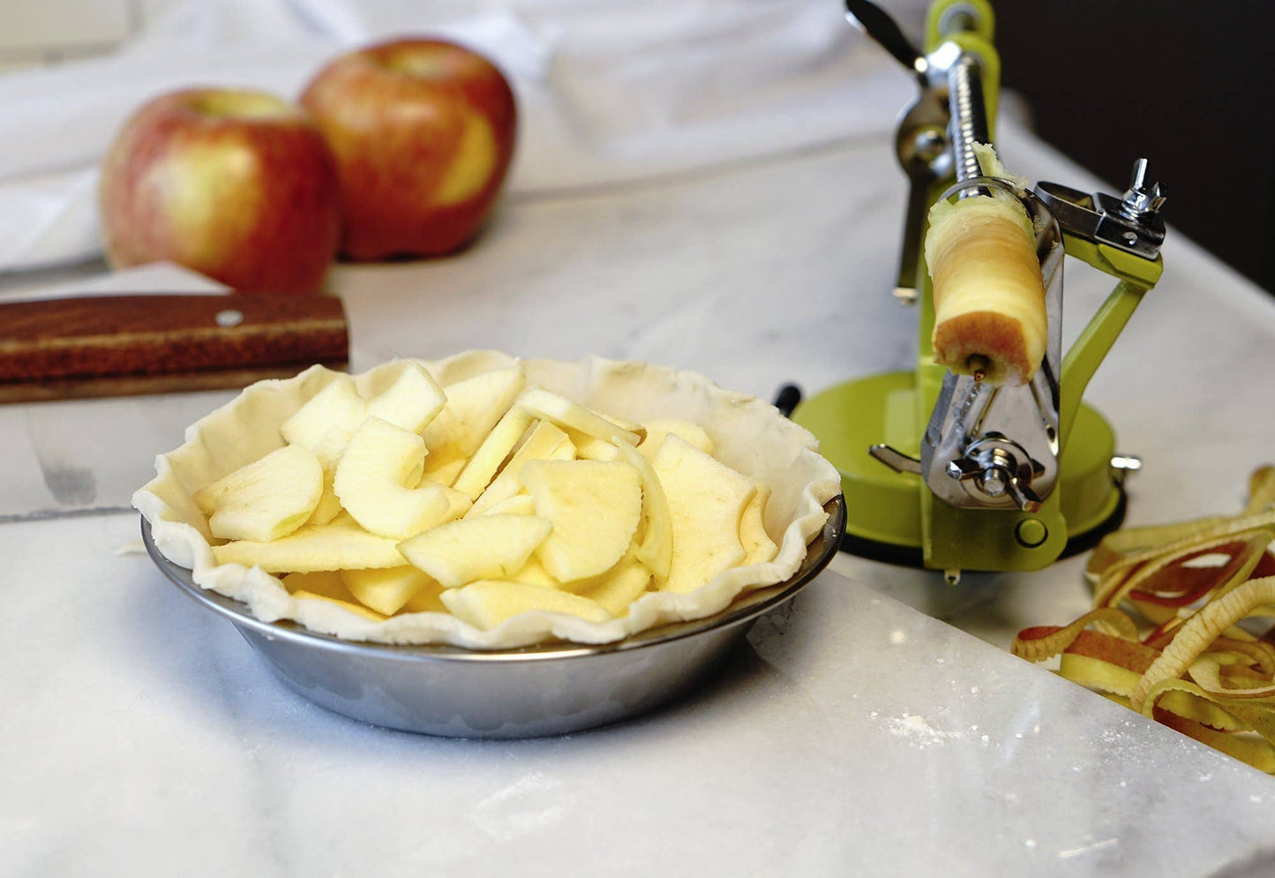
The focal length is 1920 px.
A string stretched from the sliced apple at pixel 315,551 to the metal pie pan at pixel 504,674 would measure 79 mm.
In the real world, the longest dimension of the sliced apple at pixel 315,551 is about 60 mm.
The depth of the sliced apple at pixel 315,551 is 630 mm.
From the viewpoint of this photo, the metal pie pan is 602 mm away.
